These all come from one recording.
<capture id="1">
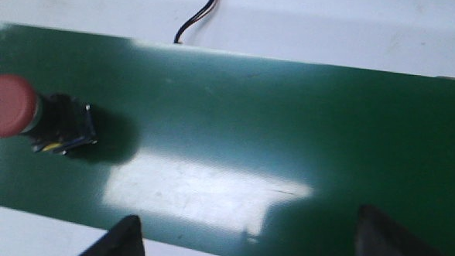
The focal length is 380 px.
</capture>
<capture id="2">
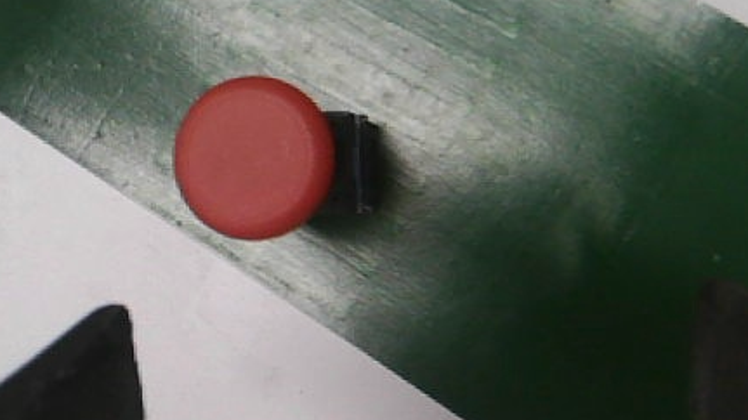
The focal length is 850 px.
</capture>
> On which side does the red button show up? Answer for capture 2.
Left.
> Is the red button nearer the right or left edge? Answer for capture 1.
Left.
